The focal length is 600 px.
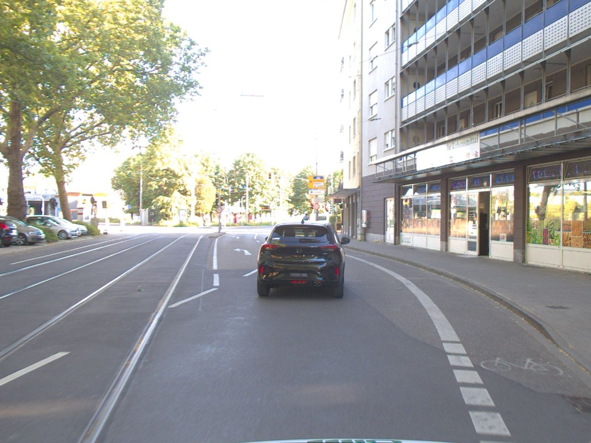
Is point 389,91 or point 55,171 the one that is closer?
point 389,91

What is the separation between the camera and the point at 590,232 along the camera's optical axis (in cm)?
1551

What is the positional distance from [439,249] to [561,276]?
11.4 m

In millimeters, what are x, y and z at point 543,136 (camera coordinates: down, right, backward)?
(-2065, 6299, -14837)

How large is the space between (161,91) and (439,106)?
24384 millimetres

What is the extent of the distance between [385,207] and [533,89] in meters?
13.8

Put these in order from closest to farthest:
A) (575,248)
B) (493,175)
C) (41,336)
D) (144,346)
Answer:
(144,346)
(41,336)
(575,248)
(493,175)

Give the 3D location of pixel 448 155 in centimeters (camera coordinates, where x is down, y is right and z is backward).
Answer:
(-231, 559, -2154)

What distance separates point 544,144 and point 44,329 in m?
11.8

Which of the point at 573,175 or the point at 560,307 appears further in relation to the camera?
the point at 573,175

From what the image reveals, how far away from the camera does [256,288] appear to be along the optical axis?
13186mm

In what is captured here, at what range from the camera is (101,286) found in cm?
1370

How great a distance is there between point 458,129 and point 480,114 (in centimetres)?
269

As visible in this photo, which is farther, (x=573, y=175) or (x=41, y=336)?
(x=573, y=175)

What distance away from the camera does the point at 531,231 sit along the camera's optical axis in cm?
1848

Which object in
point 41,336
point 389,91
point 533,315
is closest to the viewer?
point 41,336

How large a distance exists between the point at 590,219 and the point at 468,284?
13.3 feet

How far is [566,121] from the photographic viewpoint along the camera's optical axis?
53.7 feet

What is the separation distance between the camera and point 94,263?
20426 millimetres

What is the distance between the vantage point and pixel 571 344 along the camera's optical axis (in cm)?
745

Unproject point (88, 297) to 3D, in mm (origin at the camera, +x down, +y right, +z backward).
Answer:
(1413, -4032, -11839)

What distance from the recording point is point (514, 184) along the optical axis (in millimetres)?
19515

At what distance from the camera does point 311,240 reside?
35.9 ft
